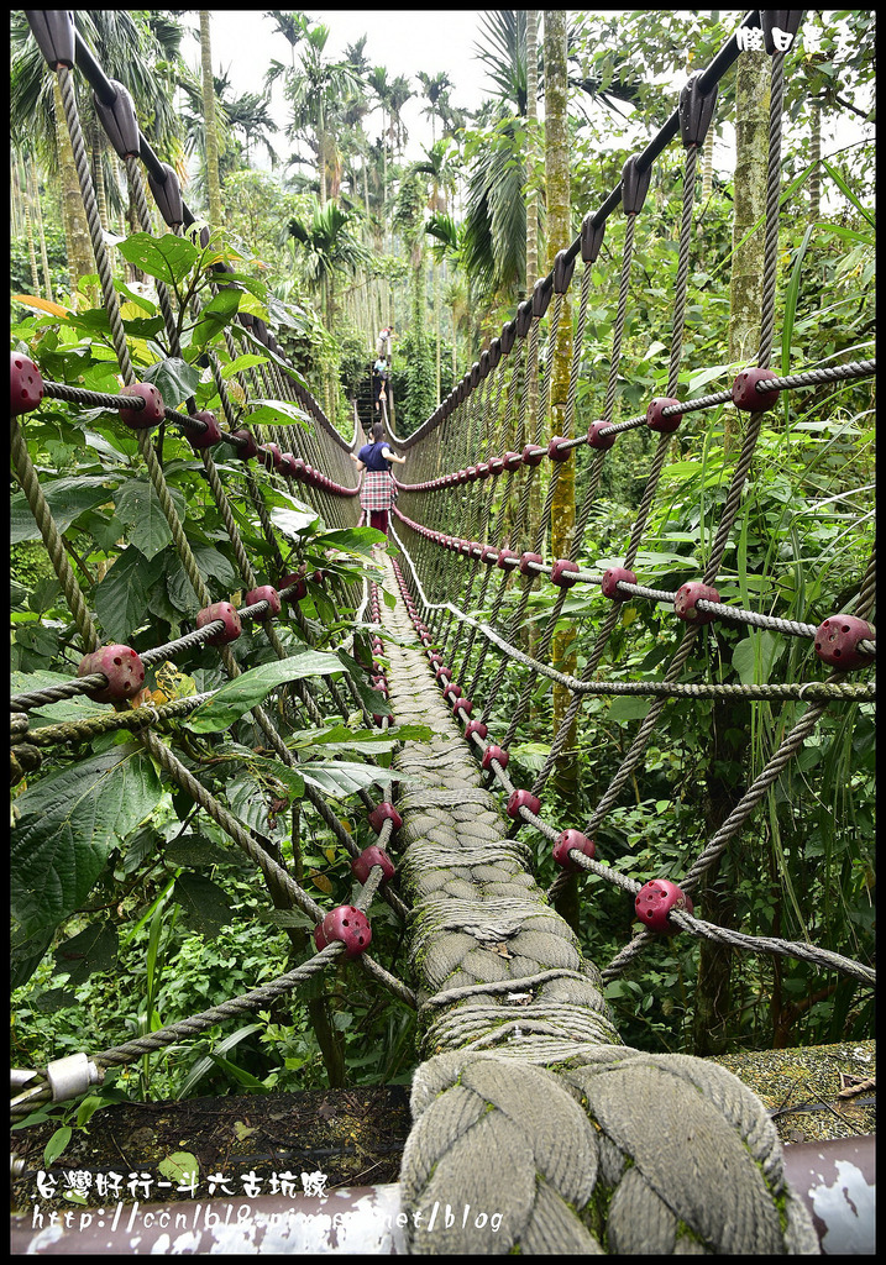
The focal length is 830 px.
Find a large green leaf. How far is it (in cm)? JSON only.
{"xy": [75, 832], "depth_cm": 120.5}
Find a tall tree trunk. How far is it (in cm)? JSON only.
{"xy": [739, 348], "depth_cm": 294.6}
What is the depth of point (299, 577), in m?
2.173
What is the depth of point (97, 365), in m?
1.718
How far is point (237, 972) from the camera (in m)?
3.663
